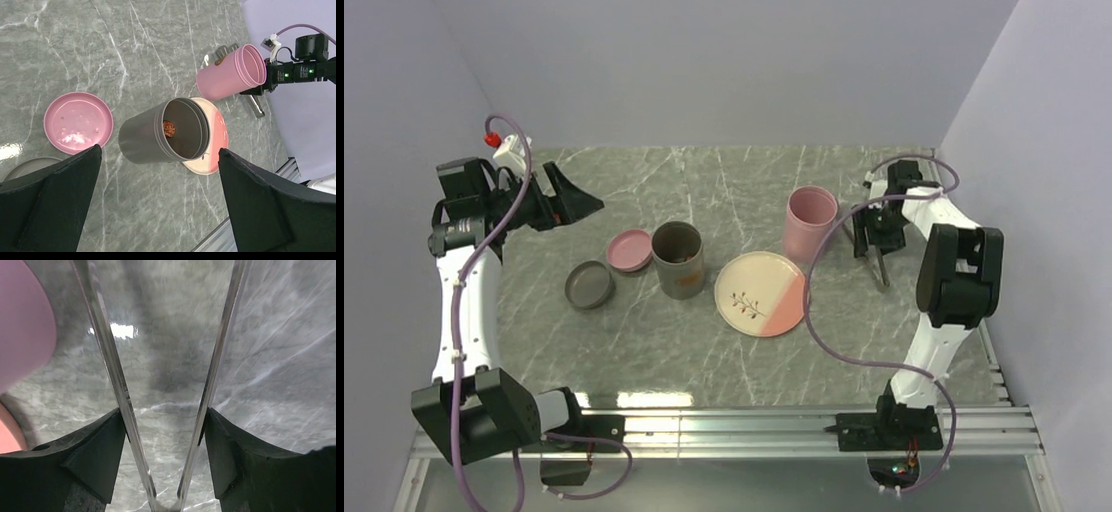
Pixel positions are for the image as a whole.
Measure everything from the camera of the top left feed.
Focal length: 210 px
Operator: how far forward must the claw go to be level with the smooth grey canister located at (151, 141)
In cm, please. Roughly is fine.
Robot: The approach-axis offset between the TCP and the smooth grey canister located at (151, 141) is 11 centimetres.
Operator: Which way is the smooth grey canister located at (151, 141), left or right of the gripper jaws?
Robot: From the hand's current position, the smooth grey canister located at (151, 141) is to the left.
